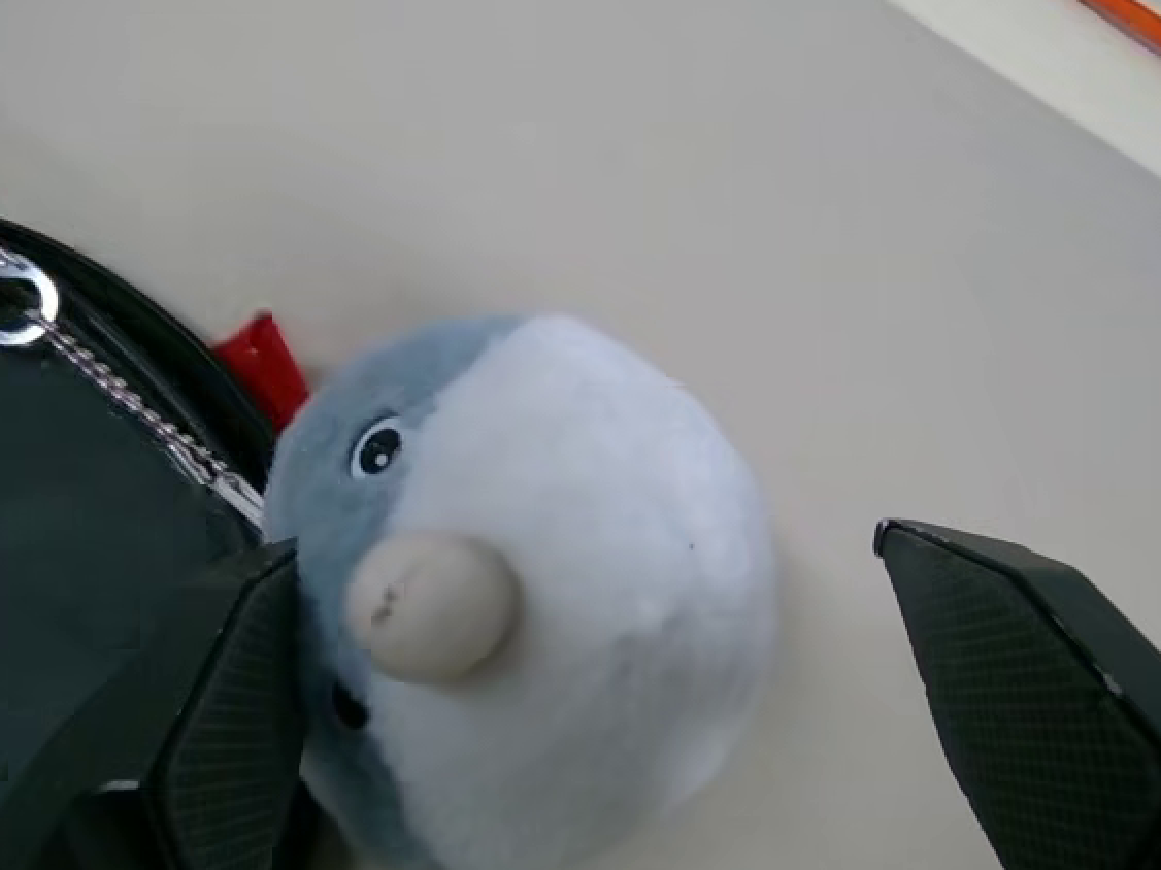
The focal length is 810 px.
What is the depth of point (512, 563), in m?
0.091
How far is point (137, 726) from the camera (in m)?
0.063
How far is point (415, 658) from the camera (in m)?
0.084
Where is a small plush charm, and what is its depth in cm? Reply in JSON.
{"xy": [524, 520], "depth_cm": 9.4}
